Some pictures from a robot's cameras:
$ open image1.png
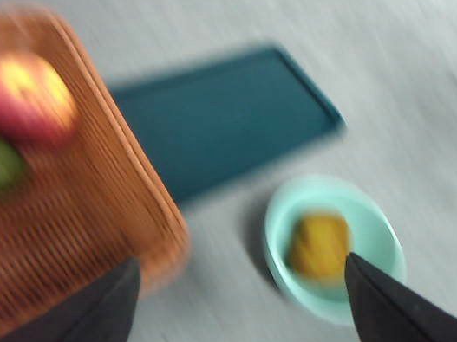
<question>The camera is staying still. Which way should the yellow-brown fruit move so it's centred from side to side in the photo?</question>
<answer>left</answer>
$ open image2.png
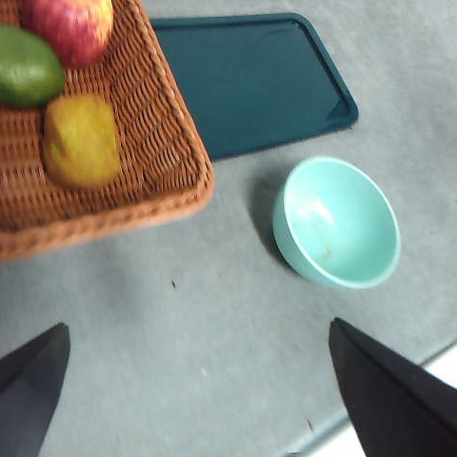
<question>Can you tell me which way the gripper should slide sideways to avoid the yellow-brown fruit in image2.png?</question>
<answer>right</answer>
